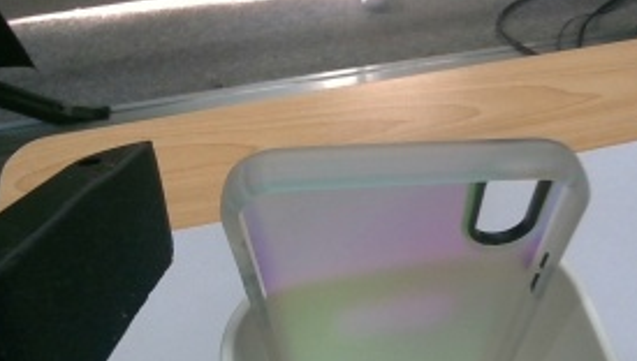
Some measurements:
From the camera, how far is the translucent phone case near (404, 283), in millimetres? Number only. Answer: 128
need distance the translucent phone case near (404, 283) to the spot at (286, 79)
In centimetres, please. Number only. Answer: 118.6
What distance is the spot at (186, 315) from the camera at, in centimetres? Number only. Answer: 23.4
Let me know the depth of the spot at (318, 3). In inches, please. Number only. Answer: 56.7
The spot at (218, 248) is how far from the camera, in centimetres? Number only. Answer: 25.3
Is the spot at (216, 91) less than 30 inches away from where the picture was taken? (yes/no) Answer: no
